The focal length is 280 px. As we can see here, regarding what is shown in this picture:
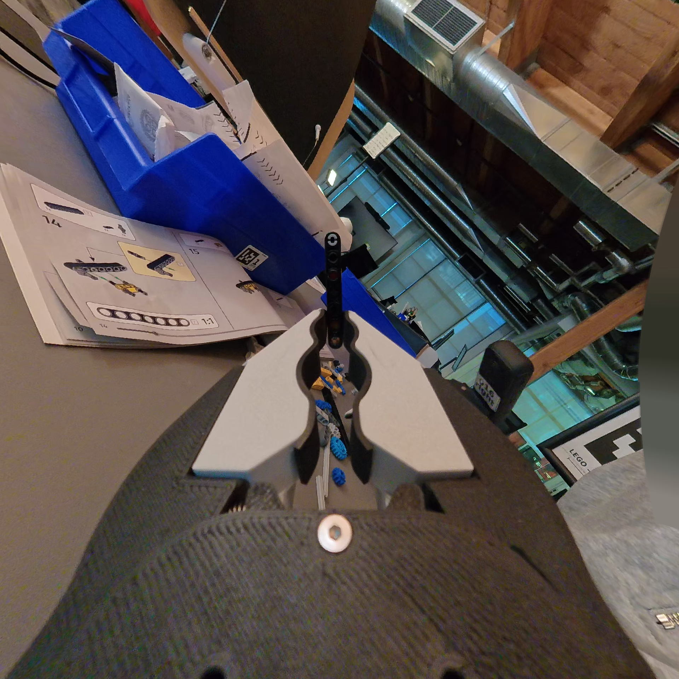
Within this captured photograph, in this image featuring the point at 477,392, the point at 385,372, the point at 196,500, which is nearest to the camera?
the point at 196,500

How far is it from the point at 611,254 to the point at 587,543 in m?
3.298

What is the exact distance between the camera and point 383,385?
0.088m

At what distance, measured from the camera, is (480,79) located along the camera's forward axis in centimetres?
249.3

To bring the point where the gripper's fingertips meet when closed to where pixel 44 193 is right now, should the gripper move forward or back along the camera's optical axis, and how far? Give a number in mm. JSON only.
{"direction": "forward", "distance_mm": 23}

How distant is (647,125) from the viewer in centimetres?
237.4

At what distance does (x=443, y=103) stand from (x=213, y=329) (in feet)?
16.978

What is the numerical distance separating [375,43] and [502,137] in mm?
3014

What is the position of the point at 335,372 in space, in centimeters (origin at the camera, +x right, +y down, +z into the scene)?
(-0.5, 4.7, 40.8)

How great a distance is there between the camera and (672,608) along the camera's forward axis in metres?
0.185

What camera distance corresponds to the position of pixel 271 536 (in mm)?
50

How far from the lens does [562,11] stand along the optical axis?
7.872ft

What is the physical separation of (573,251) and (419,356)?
4.239m

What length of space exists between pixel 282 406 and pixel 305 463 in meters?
0.016

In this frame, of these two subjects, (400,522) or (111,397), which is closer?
(400,522)

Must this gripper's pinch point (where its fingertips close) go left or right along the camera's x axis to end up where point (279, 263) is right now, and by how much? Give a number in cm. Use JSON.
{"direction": "left", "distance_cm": 8.1}

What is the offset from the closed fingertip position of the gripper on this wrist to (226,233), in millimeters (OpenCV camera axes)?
(-116, -95, 141)

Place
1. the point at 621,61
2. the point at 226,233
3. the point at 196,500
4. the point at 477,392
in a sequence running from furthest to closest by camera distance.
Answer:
the point at 621,61, the point at 477,392, the point at 226,233, the point at 196,500

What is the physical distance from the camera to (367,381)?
94 mm

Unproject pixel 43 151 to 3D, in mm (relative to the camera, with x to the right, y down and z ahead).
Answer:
(-214, -136, 206)

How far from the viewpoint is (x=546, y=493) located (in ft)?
0.198

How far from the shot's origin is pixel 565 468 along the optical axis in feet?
2.414

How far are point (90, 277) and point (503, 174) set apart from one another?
493.2cm

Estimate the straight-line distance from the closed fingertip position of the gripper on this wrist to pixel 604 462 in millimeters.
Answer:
907

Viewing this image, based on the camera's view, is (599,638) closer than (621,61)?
Yes

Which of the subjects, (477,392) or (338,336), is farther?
(477,392)

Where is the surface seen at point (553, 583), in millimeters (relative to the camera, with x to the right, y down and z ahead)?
(36, 41, 47)
